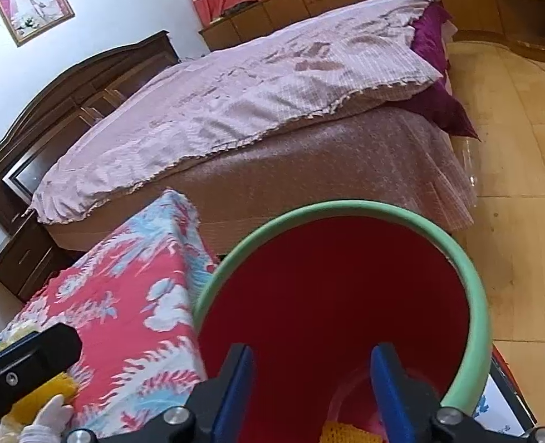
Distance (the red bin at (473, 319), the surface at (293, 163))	0.563 meters
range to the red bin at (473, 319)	0.162 meters
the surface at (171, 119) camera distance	1.275 meters
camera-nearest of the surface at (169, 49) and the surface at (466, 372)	The surface at (466, 372)
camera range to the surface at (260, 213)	0.813 meters
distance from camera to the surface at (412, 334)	0.339 meters
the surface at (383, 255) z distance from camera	0.290 meters
